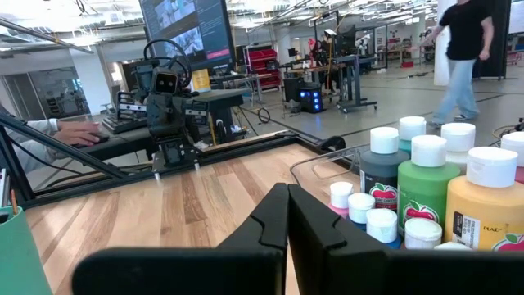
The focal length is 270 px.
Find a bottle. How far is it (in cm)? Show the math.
Pixel: (426, 173)
Endpoints: (429, 135), (429, 218)
Size in pixels = 218 − 135 = 83 px
Actual size ≈ 7.1 cm
Distance = focal length × actual size / size in pixels = 270 × 7.1 / 83 = 23.1 cm
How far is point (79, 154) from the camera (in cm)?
64.6
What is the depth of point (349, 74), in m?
4.927
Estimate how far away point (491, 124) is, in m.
3.234
